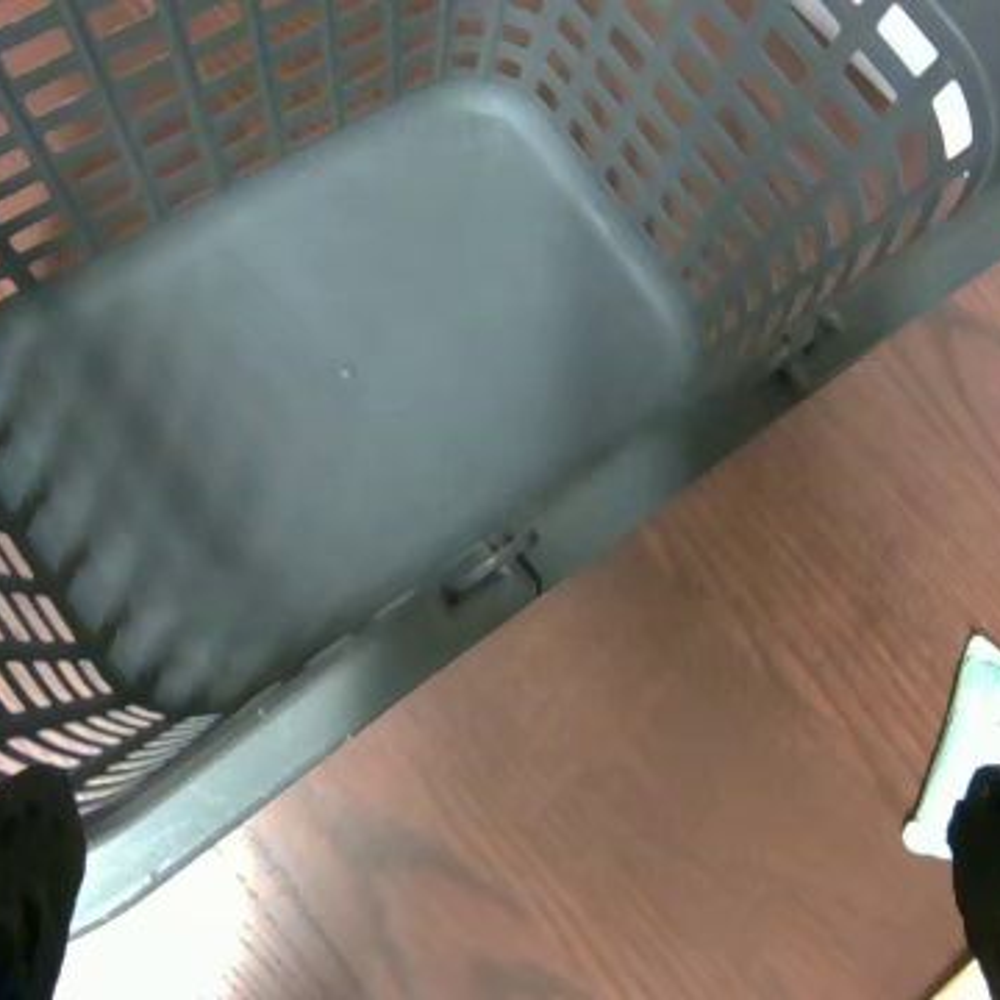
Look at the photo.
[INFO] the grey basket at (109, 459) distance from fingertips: 431 mm
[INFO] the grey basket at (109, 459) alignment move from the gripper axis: left: 208 mm, down: 114 mm
